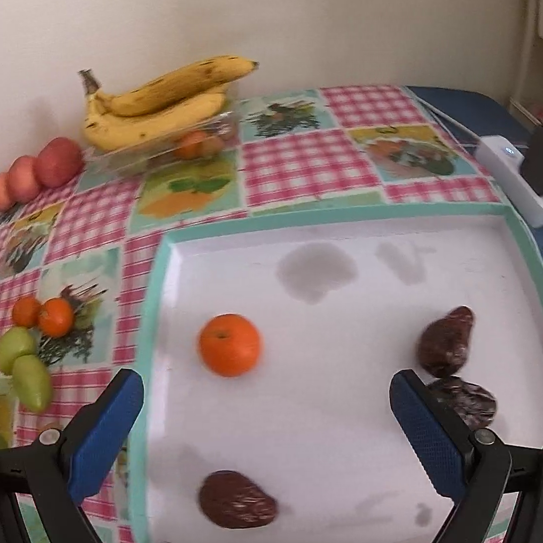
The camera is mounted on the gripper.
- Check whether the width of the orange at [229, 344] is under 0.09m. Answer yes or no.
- Yes.
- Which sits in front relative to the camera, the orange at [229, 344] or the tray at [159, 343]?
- The orange.
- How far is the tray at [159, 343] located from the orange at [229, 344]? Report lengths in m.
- 0.063m.
